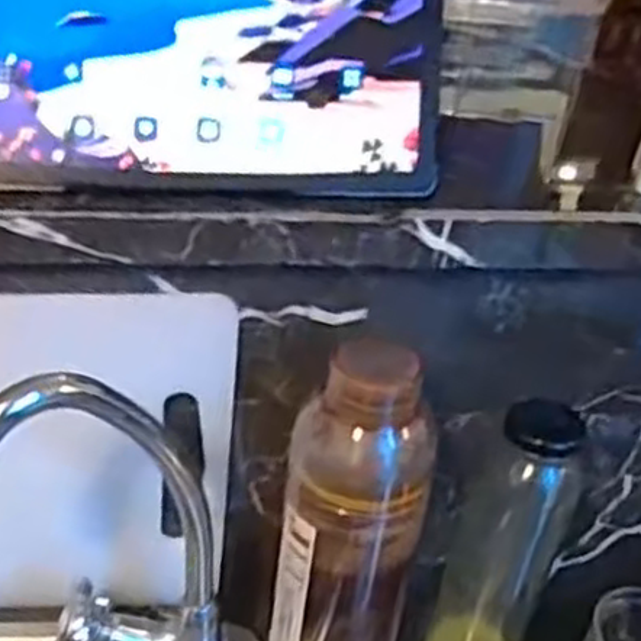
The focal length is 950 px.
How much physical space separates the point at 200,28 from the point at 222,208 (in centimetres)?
8.6

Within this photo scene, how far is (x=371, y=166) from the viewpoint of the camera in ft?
1.596

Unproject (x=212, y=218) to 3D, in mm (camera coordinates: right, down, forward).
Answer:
(-54, -49, 469)

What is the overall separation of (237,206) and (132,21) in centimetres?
10.2

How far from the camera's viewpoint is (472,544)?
1.842 ft

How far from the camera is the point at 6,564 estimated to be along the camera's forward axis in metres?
0.621

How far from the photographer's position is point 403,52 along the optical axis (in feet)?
1.611

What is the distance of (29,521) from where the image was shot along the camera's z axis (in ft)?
2.036

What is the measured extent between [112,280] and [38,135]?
0.080 metres

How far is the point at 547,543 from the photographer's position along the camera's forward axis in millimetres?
552

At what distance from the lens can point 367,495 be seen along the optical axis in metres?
0.484

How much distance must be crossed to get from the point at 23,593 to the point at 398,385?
33.3cm

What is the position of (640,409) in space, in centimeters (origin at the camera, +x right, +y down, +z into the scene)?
(19.0, 5.6, 59.9)

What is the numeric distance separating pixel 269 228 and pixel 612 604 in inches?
12.57

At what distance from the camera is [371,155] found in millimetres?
486

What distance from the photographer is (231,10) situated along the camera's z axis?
47.7cm

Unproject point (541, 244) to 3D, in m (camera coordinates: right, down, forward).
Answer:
(0.109, -0.036, 0.505)
